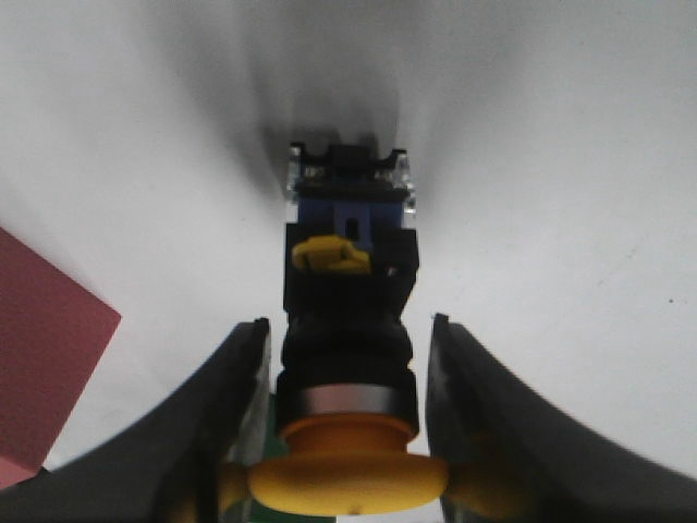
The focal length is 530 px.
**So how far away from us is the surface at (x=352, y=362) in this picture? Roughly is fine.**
about 10 centimeters

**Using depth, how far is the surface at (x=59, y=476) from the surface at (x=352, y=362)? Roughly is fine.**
about 5 centimeters

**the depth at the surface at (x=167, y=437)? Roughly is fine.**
about 7 centimeters

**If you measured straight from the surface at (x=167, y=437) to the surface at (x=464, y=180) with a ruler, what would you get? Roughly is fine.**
about 10 centimeters

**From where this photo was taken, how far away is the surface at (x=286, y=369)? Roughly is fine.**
about 10 centimeters

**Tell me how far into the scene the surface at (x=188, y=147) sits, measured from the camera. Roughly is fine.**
about 14 centimeters

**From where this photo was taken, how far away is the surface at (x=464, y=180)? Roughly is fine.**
about 14 centimeters

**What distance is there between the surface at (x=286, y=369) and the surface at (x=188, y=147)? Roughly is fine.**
about 7 centimeters

